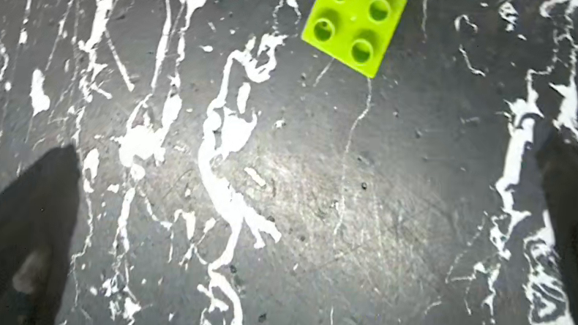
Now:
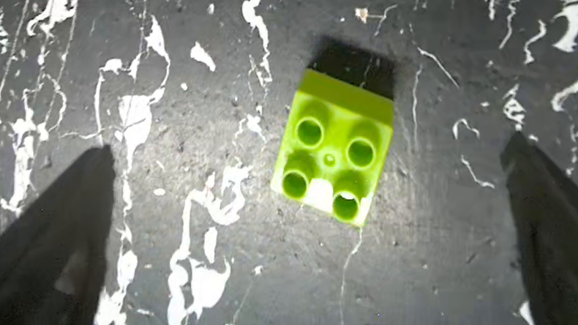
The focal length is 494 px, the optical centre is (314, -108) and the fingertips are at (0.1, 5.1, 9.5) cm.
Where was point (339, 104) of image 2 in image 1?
out of view
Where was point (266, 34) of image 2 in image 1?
out of view
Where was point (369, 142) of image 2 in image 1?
[387, 4]
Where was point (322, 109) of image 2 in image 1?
out of view
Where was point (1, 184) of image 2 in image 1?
[82, 28]
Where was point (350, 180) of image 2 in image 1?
[367, 35]
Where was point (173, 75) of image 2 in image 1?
out of view
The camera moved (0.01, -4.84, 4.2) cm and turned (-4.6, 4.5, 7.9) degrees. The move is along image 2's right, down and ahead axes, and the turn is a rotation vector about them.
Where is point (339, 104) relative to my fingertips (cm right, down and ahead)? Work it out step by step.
Match in image 1: out of view, so can't triangulate
Depth by eye ≈ 15.2 cm
Right of the camera ≈ 0.8 cm
Down from the camera ≈ 6.1 cm
Offset = (right, down, depth) - fingertips = (0.8, 6.1, 15.2) - (0.1, 5.1, 9.5) = (0.7, 1.0, 5.7) cm
If I closed now, would that point be between the fingertips? no
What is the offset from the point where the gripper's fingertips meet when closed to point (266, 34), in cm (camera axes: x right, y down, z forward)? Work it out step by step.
Match in image 1: out of view, so can't triangulate
Depth by eye ≈ 17.5 cm
Right of the camera ≈ -1.7 cm
Down from the camera ≈ 4.7 cm
Offset = (right, down, depth) - fingertips = (-1.7, 4.7, 17.5) - (0.1, 5.1, 9.5) = (-1.8, -0.4, 8.0) cm
If I closed now, would that point be between the fingertips? no
